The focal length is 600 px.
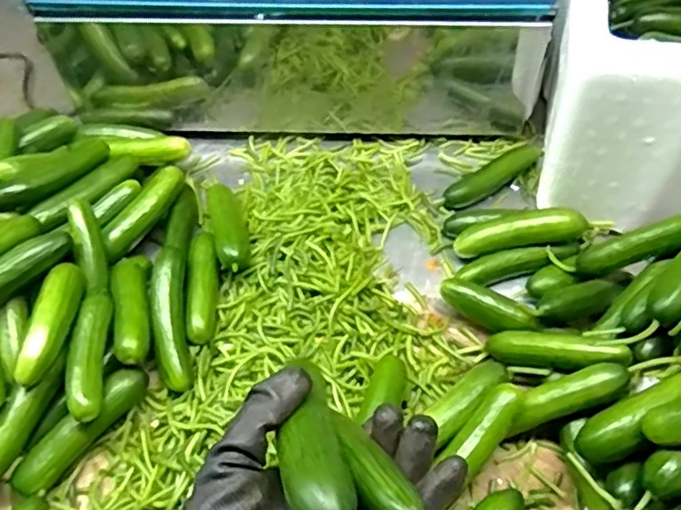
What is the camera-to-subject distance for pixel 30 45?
75.9 centimetres

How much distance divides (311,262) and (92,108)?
1.079ft

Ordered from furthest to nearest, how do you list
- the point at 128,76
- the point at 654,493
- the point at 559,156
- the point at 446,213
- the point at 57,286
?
the point at 128,76, the point at 446,213, the point at 559,156, the point at 57,286, the point at 654,493

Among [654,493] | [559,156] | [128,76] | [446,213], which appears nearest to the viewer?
[654,493]

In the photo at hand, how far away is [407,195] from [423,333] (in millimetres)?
157

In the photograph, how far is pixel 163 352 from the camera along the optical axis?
0.482m

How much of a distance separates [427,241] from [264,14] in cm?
26.1

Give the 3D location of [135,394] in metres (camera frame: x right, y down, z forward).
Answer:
(-0.161, 0.110, 0.473)

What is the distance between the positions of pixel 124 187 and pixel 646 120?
458 mm

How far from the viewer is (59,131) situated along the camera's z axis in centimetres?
63.1

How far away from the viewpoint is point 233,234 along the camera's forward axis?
54.1cm

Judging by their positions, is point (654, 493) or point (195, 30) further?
point (195, 30)

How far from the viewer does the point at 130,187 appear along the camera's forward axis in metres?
0.570

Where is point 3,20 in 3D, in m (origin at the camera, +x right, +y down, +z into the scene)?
(-0.442, -0.308, 0.790)

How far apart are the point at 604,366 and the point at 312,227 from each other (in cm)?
27.3

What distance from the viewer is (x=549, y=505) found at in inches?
17.50

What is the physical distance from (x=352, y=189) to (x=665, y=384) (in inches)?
12.96

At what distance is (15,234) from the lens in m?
0.482

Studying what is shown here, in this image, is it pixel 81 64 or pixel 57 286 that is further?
pixel 81 64

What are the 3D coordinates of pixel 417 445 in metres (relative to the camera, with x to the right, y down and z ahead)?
(0.039, 0.097, 0.304)

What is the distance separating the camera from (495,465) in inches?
18.24

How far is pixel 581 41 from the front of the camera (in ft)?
1.573
